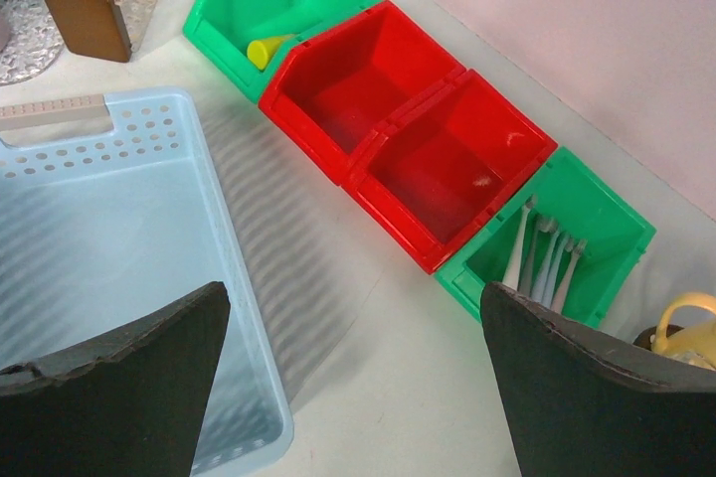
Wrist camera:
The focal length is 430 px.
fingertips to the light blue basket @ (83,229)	31.9 centimeters
